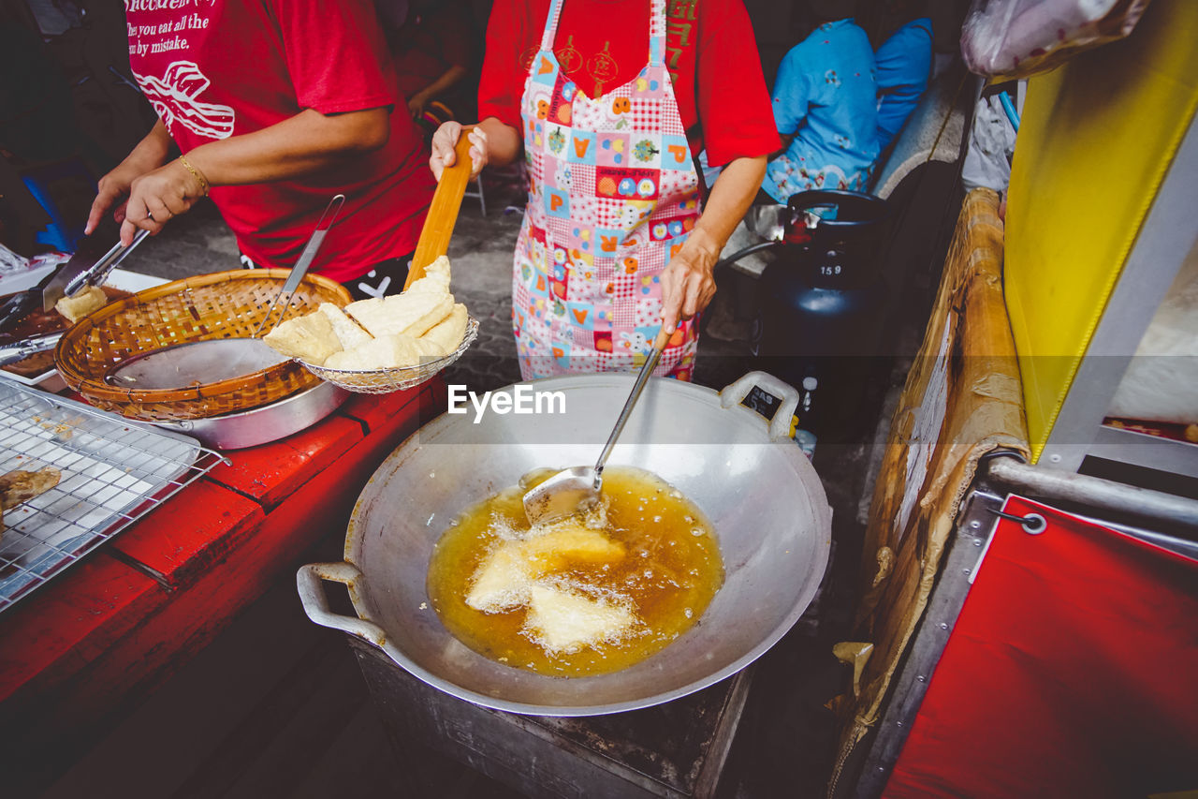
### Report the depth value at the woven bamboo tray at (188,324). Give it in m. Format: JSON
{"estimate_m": 0.972}

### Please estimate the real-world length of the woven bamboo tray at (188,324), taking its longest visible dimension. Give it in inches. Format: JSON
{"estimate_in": 16.0}

